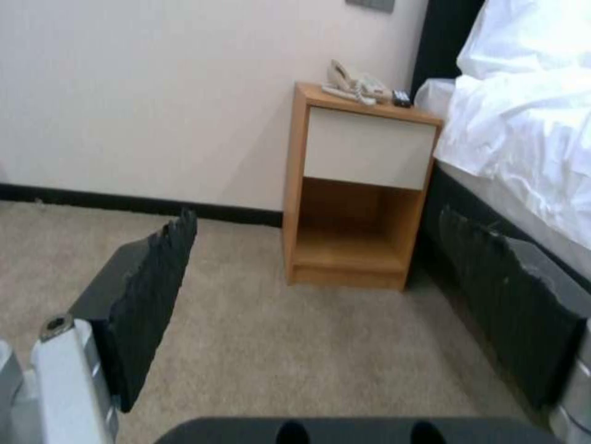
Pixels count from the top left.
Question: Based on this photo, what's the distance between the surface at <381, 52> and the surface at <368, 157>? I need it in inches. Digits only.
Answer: 15.8

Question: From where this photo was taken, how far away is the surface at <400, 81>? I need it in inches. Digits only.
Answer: 43.5

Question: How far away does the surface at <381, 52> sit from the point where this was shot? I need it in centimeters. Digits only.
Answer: 106.6

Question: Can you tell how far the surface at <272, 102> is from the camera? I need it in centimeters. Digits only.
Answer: 108.0

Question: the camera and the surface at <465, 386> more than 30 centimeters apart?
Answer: yep

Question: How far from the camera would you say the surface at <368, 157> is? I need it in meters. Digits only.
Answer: 0.841

